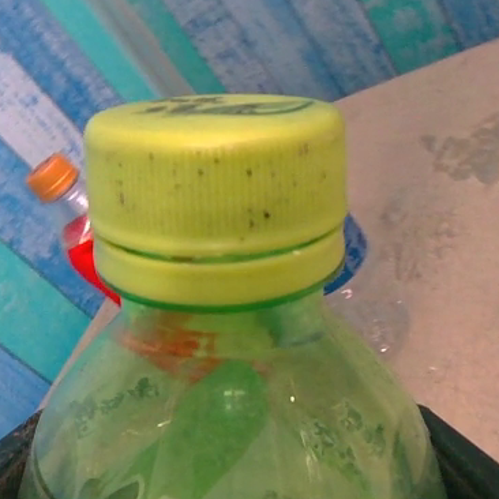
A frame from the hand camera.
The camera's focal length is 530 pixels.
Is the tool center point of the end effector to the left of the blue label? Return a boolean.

true

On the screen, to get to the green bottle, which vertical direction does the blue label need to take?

down

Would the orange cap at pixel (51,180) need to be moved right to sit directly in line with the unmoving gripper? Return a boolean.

true

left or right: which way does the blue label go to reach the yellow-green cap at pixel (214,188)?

left

